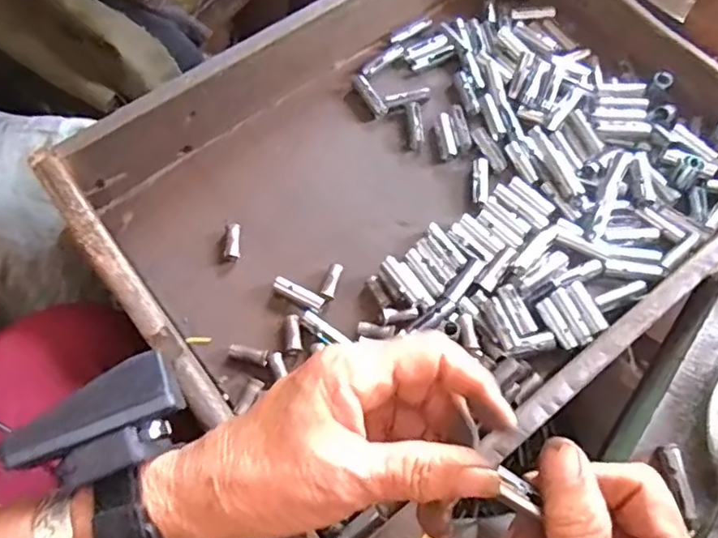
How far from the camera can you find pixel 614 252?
435 millimetres

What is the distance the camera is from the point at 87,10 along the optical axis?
0.529m

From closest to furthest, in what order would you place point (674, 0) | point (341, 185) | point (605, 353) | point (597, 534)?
point (597, 534) → point (605, 353) → point (341, 185) → point (674, 0)

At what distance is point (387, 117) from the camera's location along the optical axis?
1.605 feet

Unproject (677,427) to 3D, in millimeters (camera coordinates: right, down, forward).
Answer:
(189, 94, 369)

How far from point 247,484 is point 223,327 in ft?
0.652

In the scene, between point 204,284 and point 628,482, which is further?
point 204,284

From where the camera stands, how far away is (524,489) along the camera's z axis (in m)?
0.248

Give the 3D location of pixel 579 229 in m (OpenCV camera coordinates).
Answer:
(0.159, -0.029, 0.445)

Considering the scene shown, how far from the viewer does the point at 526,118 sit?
1.594 ft

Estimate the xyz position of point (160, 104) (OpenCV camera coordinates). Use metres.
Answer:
(-0.136, -0.112, 0.413)

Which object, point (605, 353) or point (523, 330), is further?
point (523, 330)

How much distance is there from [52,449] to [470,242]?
0.296 meters

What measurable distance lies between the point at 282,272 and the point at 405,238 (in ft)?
0.306

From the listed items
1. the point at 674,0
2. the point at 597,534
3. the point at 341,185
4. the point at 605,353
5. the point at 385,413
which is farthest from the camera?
the point at 674,0

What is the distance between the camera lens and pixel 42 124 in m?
0.473

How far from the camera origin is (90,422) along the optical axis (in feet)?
0.816

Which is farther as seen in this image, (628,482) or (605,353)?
(605,353)

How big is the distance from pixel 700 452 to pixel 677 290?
98 millimetres

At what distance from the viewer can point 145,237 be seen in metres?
0.444

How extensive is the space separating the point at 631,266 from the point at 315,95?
0.274 meters

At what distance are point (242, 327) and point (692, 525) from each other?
0.295 m

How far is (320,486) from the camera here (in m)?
0.237
